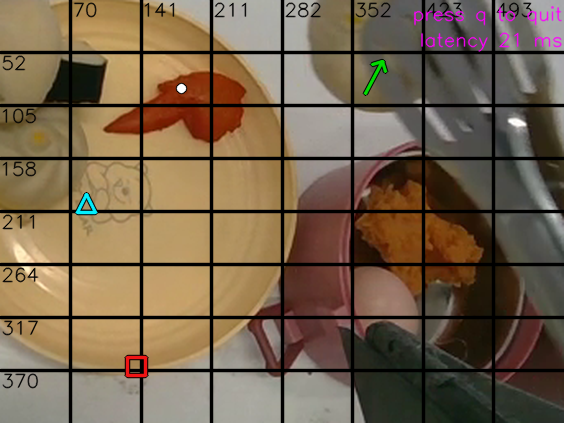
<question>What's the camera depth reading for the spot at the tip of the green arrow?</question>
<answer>roughly 10 inches</answer>
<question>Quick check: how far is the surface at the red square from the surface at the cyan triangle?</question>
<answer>roughly 4 inches</answer>
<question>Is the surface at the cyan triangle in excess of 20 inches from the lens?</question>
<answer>no</answer>
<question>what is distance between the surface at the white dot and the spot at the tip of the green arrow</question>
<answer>roughly 7 inches</answer>
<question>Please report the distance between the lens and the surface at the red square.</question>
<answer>roughly 14 inches</answer>
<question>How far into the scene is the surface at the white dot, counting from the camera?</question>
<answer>roughly 16 inches</answer>
